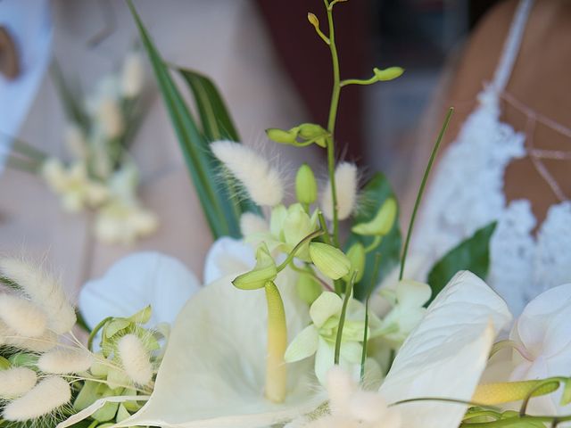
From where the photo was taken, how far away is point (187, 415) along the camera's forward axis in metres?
0.26

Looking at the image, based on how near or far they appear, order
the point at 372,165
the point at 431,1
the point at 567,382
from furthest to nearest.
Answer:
the point at 431,1 > the point at 372,165 > the point at 567,382

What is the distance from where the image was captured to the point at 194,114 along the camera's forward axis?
867 millimetres

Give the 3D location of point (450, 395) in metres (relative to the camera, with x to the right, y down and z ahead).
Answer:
(0.05, 0.06, 0.22)

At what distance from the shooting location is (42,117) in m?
0.85

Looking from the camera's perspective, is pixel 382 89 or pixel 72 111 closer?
pixel 72 111

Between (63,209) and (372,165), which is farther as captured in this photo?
(372,165)

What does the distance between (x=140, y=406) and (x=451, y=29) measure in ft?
7.61

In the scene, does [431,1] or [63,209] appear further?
[431,1]

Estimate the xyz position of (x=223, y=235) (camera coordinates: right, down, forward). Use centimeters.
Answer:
(-4, 1, 43)

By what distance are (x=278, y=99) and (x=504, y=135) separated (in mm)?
366

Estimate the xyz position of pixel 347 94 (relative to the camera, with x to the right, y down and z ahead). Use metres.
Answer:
(0.13, -0.26, 1.47)

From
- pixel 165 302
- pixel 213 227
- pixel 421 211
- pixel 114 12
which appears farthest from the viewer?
pixel 114 12

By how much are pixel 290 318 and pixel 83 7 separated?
2.36 feet

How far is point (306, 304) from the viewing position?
32 centimetres

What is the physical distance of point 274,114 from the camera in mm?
938

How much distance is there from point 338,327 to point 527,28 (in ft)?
1.93

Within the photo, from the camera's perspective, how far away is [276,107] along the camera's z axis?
94 centimetres

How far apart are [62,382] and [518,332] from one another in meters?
0.17

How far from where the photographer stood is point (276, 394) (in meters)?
0.30

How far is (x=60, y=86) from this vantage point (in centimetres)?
83

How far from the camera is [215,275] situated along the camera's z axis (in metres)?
0.36

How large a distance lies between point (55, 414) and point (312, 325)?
0.35 ft
